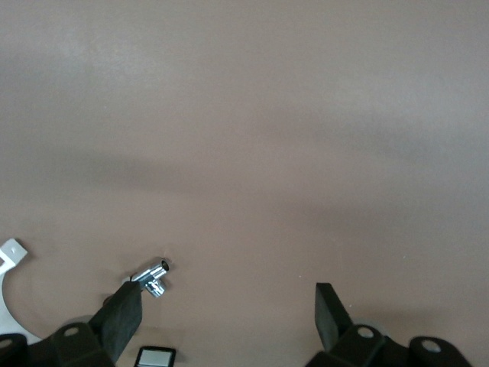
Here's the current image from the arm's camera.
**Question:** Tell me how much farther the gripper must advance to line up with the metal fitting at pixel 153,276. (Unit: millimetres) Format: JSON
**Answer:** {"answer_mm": 188}

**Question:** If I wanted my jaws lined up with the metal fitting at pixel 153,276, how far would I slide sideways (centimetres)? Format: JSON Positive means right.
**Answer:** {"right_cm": -10.3}

